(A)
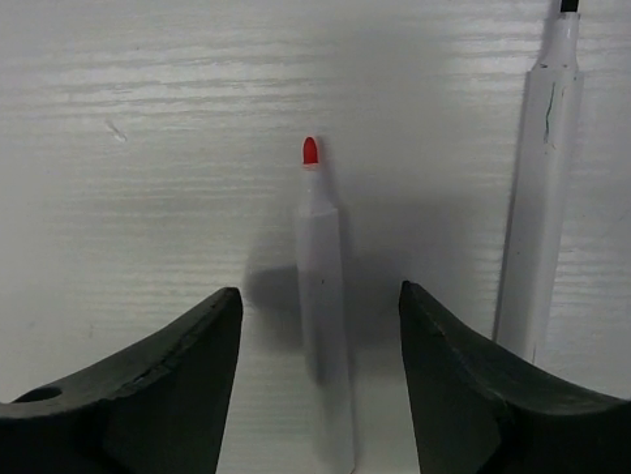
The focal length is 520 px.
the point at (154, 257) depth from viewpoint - 0.160 meters
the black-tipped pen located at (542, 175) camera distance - 0.136 meters
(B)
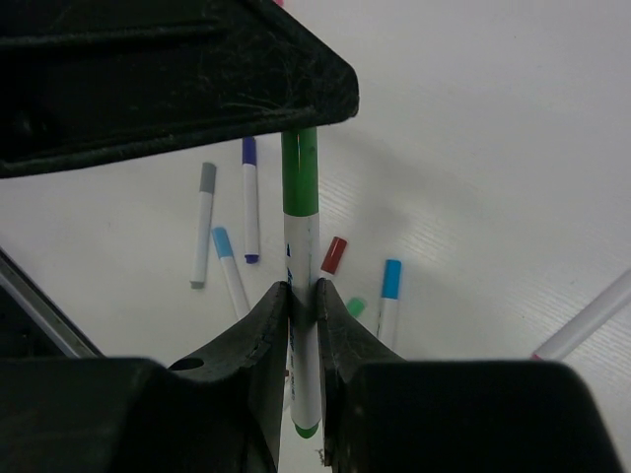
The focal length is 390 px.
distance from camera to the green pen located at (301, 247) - 0.135 meters
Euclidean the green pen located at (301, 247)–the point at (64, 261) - 0.393 meters
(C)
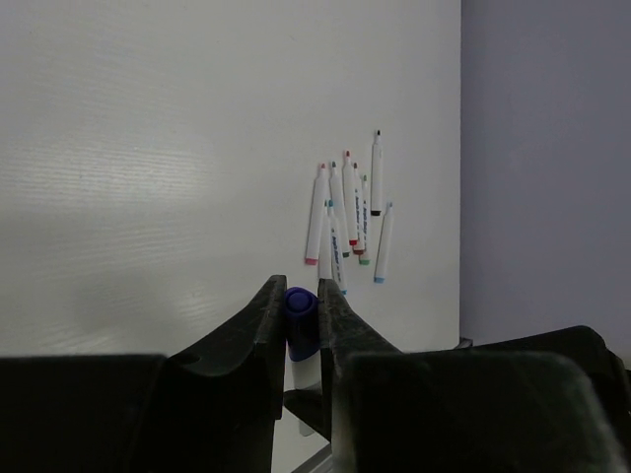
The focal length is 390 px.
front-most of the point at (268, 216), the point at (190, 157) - the point at (190, 157)
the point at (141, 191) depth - 0.274 meters
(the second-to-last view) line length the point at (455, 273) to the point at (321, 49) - 0.239 meters
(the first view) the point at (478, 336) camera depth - 0.100 meters
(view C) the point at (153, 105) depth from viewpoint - 0.278 meters
